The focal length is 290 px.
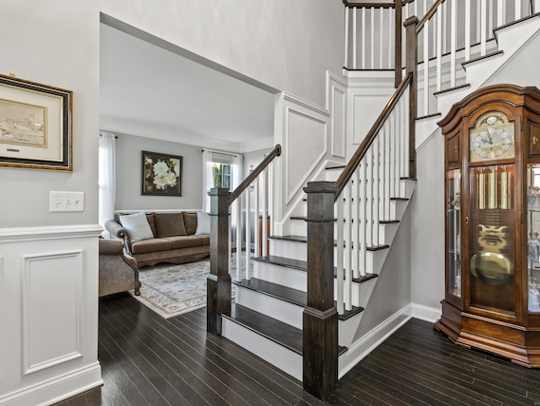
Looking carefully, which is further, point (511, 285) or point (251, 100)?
point (251, 100)

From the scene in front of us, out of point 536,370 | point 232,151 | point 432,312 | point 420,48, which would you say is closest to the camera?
point 536,370

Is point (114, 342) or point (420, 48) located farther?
point (420, 48)

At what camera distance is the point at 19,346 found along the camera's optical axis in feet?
4.96

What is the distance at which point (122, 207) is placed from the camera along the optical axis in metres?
5.54

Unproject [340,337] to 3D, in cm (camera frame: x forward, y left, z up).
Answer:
(186, -44, -85)

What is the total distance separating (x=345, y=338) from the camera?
1.89 metres

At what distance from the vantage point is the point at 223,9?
2.39 m

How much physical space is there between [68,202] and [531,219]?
9.96 ft

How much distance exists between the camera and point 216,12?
2346 millimetres

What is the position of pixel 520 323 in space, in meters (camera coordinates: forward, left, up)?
(2.01, -1.69, -0.82)

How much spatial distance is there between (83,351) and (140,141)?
15.8ft

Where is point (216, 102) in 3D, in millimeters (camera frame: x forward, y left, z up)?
(4424, 817, 1539)

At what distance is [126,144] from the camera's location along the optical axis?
18.4ft

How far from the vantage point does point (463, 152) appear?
2.24 metres

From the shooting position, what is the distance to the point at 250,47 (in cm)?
261

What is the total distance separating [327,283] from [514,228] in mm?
1424

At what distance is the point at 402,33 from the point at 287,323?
3764 millimetres

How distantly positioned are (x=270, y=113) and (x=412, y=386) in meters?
4.25

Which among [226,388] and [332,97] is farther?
[332,97]

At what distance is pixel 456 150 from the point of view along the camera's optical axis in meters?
2.35

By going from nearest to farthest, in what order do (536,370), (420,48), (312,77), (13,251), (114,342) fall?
(13,251)
(536,370)
(114,342)
(312,77)
(420,48)

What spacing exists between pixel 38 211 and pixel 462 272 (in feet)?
9.45
